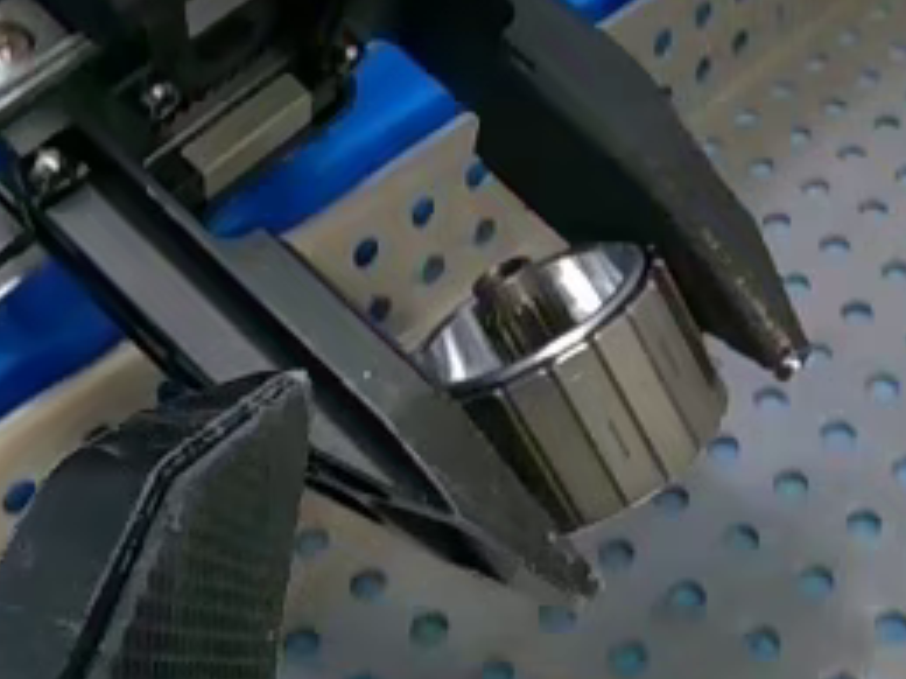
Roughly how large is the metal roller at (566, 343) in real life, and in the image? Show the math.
Physical size ~ 3.4 cm
Endpoints: (499, 266), (681, 474)
Apparent size = sqrt((681 - 499)**2 + (474 - 266)**2) = 276 px
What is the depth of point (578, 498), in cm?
16.0
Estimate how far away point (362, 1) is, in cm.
18.0
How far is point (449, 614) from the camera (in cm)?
21.9
